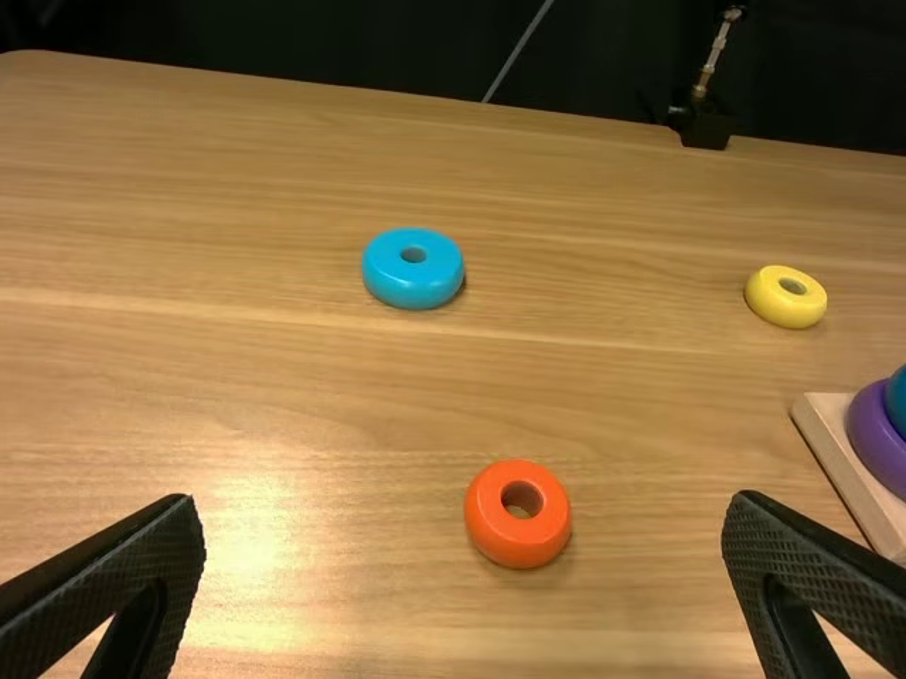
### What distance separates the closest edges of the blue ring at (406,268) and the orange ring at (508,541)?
~0.115 m.

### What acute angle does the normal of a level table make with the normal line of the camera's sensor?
~47 deg.

